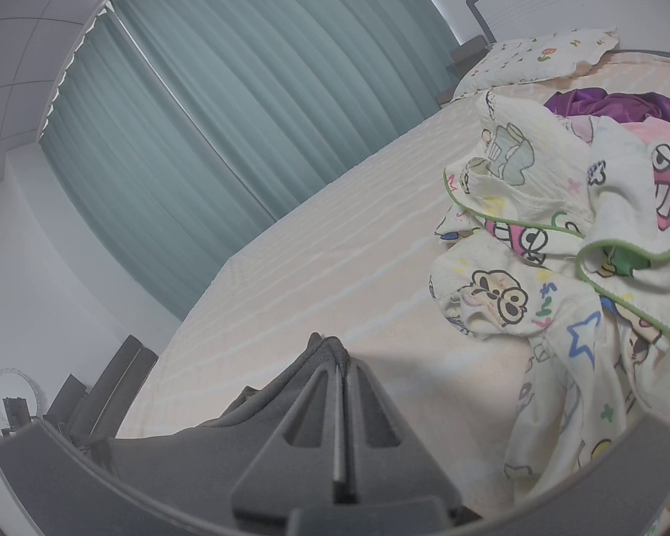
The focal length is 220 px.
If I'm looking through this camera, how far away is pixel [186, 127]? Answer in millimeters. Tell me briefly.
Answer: Pixel [186, 127] sits about 1120 mm away.
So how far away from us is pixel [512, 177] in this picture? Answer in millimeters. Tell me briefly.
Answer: 107 mm from the camera.
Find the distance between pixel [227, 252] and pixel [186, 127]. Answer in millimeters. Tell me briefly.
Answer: roughly 990 mm
